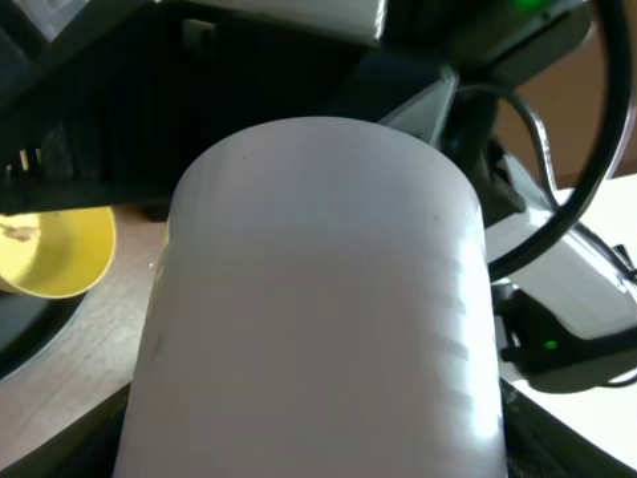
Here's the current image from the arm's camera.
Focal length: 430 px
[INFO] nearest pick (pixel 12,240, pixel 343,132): pixel 343,132
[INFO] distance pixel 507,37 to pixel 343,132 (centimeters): 14.0
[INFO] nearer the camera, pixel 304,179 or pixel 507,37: pixel 304,179
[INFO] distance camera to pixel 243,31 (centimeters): 11.2
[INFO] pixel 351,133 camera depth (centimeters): 7.4
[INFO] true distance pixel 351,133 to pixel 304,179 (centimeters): 1.3
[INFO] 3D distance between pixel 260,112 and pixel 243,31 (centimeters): 2.4
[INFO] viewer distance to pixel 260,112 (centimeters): 13.0
